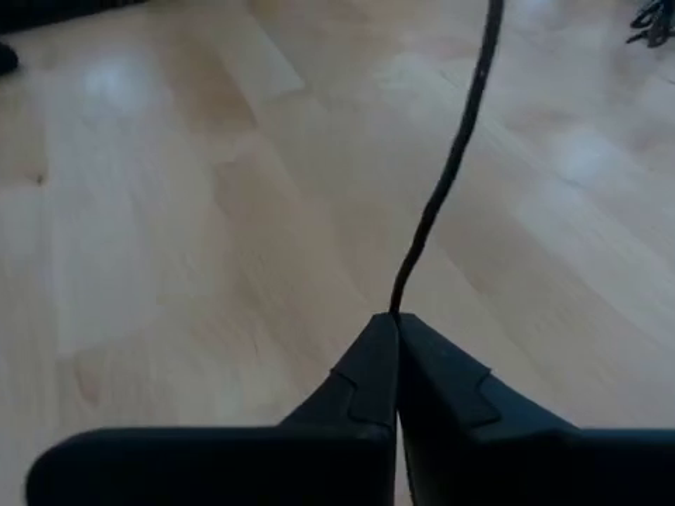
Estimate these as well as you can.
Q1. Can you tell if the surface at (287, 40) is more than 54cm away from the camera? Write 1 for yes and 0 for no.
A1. 0

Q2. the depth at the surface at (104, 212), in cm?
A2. 25.0cm

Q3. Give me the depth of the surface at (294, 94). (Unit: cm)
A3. 31.1cm

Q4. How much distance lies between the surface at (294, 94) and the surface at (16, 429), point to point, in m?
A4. 0.240m

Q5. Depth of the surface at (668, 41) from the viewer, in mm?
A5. 320mm

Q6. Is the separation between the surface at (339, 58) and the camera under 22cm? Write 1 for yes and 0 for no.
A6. 0

